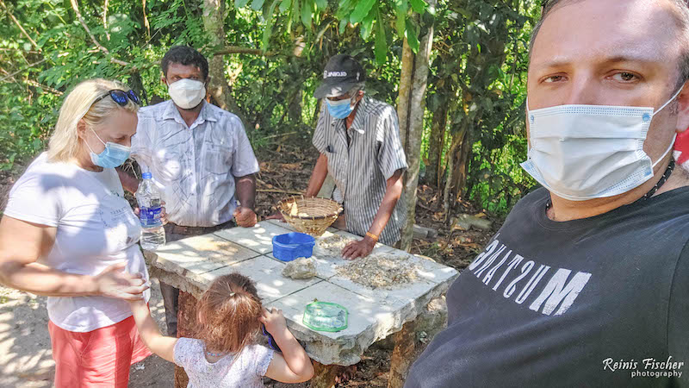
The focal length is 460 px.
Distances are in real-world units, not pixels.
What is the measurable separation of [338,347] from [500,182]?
14.4 feet

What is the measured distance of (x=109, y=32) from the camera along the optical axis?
4.73 m

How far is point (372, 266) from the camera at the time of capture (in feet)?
8.51

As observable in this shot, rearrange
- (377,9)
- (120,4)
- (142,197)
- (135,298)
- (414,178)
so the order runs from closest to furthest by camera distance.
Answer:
1. (135,298)
2. (377,9)
3. (142,197)
4. (414,178)
5. (120,4)

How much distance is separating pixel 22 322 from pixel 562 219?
4.72 m

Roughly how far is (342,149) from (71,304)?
1.93 m

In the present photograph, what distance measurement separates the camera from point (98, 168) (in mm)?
2168

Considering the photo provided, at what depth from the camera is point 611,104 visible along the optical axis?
0.92 m

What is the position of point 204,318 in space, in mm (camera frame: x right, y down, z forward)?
(-565, 503, 1842)

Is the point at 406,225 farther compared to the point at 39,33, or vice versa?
the point at 39,33

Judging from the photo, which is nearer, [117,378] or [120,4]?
[117,378]

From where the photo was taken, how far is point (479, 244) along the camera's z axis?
221 inches

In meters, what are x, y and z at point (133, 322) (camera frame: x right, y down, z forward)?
(-1.02, 0.62, 2.20)

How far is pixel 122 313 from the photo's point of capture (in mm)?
2105

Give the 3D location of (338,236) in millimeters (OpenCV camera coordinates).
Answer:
(-44, 287, 3070)

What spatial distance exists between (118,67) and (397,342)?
4.00 meters

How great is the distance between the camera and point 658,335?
704 millimetres

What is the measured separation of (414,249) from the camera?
17.9 ft

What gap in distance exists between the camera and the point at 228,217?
3303 mm

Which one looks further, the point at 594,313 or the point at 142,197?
the point at 142,197

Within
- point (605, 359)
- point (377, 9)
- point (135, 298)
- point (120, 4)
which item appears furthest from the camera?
point (120, 4)

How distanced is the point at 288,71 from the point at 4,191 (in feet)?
13.2

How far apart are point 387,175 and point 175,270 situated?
1.45 metres
